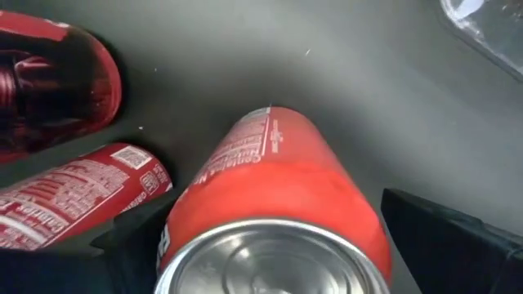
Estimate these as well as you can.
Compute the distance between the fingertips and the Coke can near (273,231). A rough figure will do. Approx. 5 cm
